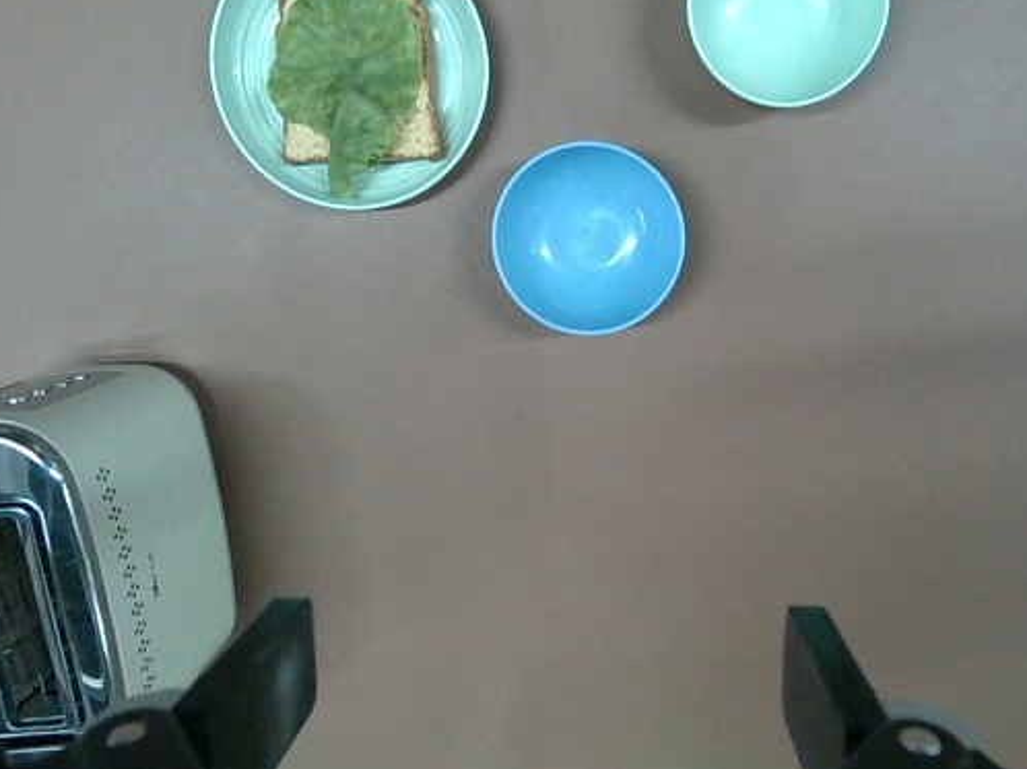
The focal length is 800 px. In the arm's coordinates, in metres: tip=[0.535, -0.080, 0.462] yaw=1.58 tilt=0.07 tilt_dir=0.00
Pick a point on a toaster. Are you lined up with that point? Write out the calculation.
Toaster: pixel (79, 504)
Spot straight below the gripper: (588, 334)
Gap right in the image ≈ -0.303 m
Gap up in the image ≈ -0.073 m
Image right, in the arm's axes = (cos(yaw), sin(yaw)) = (cos(1.58), sin(1.58)) = (-0.009, 1.000)
Image up, in the arm's axes = (-sin(yaw), cos(yaw)) = (-1.000, -0.009)
Move = gap right * image right + gap up * image up = -0.303 * (-0.009, 1.000) + (-0.073) * (-1.000, -0.009) = (0.076, -0.302) m
Goal = tip + move = (0.535, -0.080) + (0.076, -0.302) = (0.611, -0.382) m
Length of the move = sqrt(0.076^2 + (-0.302)^2) = 0.311 m
Lined up (within 0.02 m)? 0.311 >= 0.02, so no
